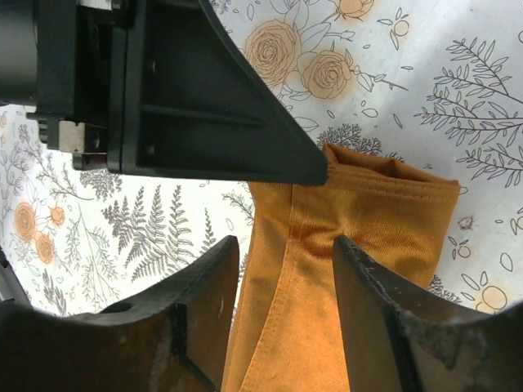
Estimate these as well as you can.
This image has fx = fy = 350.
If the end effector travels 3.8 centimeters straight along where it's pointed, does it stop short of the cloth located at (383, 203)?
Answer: nope
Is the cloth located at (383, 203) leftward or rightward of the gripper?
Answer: right
